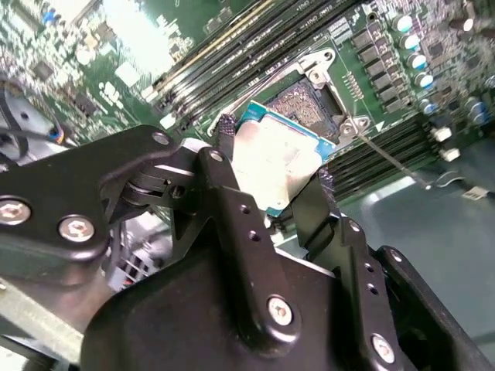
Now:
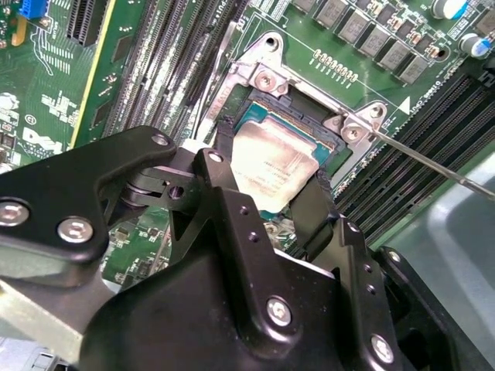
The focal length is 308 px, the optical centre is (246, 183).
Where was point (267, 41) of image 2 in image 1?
[326, 53]
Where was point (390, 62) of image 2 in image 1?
[385, 97]
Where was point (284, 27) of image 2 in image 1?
[339, 50]
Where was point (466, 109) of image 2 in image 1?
[409, 141]
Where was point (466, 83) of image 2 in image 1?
[414, 125]
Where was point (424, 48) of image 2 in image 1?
[402, 96]
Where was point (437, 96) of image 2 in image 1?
[397, 127]
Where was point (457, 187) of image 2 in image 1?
[385, 188]
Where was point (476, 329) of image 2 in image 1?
hidden
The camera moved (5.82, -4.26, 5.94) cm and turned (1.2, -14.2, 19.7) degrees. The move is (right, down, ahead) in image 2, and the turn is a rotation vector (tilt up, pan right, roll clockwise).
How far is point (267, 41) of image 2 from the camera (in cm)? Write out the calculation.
In image 1: (326, 53)
Lens distortion: small
Corrected for the turn = (326, 53) rotated by (-1.2, 14.2, -19.7) degrees = (358, 16)
Disparity in x = 358 - 267 = 91 px
Pixels from centre = 358 - 246 = 112 px
Depth = (focal length * move right - pixels from centre * move ahead) / disparity = (308 * 5.82 - 112 * 5.94) / 91 = (1792.56 - 665.28) / 91 = 1127.28 / 91 = 12.4 cm
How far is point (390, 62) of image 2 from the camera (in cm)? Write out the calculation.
In image 1: (385, 97)
Lens distortion: small
Corrected for the turn = (385, 97) rotated by (-1.2, 14.2, -19.7) degrees = (443, 30)
Disparity in x = 443 - 390 = 53 px
Pixels from centre = 443 - 246 = 197 px
Depth = (focal length * move right - pixels from centre * move ahead) / disparity = (308 * 5.82 - 197 * 5.94) / 53 = (1792.56 - 1170.18) / 53 = 622.38 / 53 = 11.7 cm
